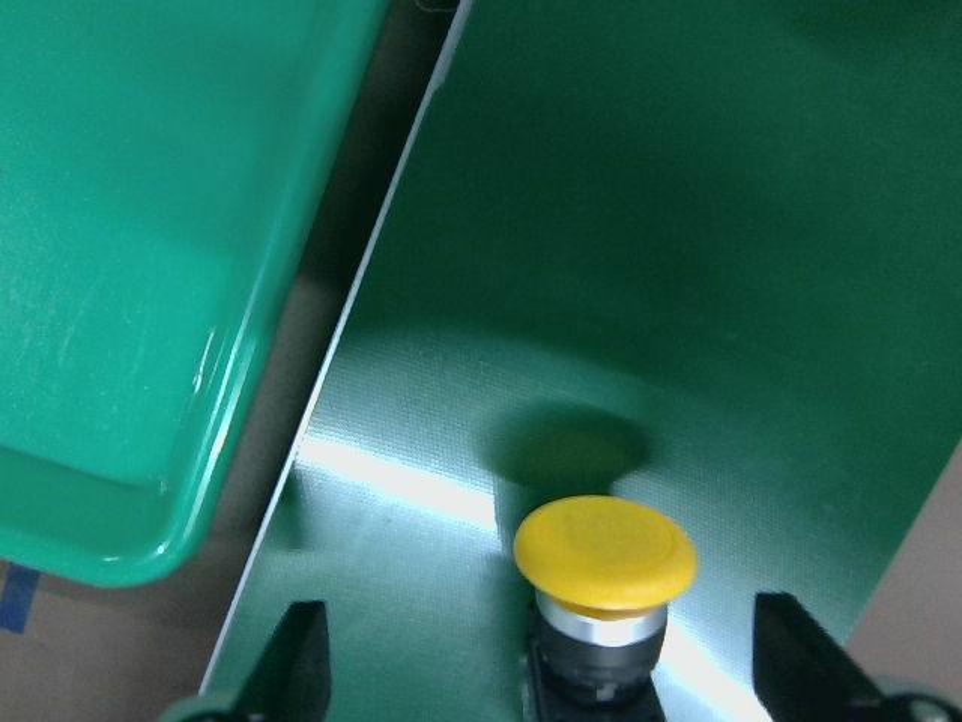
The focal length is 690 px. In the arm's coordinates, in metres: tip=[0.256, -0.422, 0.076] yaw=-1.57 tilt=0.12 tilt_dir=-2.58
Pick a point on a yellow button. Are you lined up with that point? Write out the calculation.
Yellow button: at (598, 552)
Where the gripper would land: (536, 618)
Gap right in the picture ≈ 0.011 m
Gap up in the picture ≈ 0.022 m
Picture right, in the arm's axes = (cos(yaw), sin(yaw)) = (cos(-1.57), sin(-1.57)) = (0.001, -1.000)
Picture up, in the arm's axes = (-sin(yaw), cos(yaw)) = (1.000, 0.001)
Move = gap right × picture right + gap up × picture up = 0.011 × (0.001, -1.000) + 0.022 × (1.000, 0.001) = (0.022, -0.011) m
Target = tip + move = (0.256, -0.422) + (0.022, -0.011) = (0.278, -0.433) m
Distance to move = √(0.022² + (-0.011)²) = 0.025 m
Lined up (within 0.02 m)? 0.025 ≥ 0.02, so no
